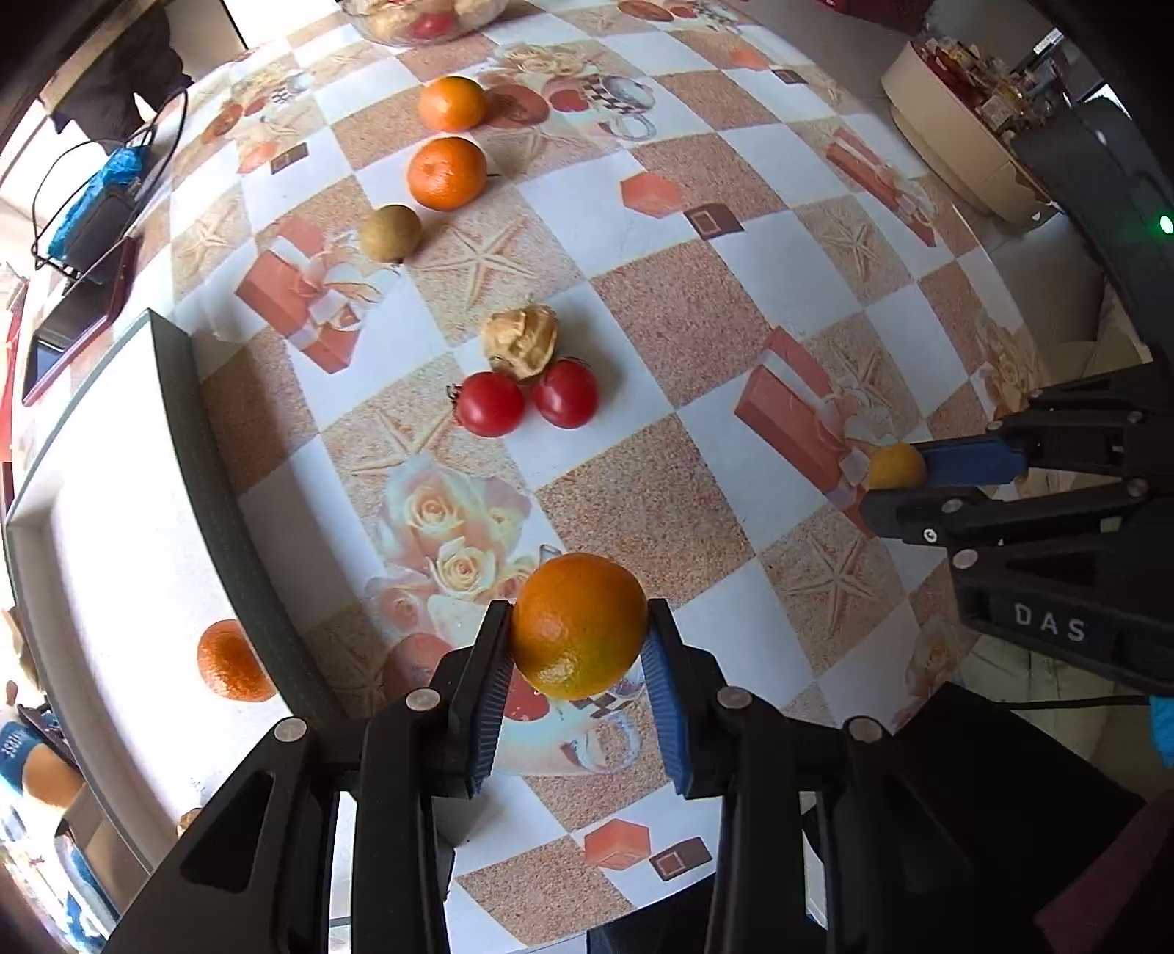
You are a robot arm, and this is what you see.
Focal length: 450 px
> Does the papery husked fruit near (521, 343) fit in 1 cm of space side to side? True or false?
False
> How far off is the small brown fruit near (389, 233) from the dark padded strip near (213, 507)?
About 13.0 cm
> Which of these is closer to the viewer: the patterned tablecloth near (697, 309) or the dark padded strip?
The dark padded strip
> Find the distance between the papery husked fruit near (521, 343) and the orange near (230, 661).
About 15.5 cm
